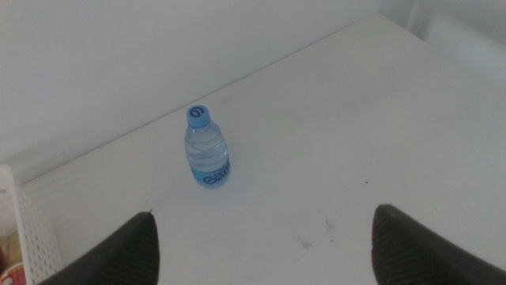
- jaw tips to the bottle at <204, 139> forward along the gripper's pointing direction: 38.7 cm
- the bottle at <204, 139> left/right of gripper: left
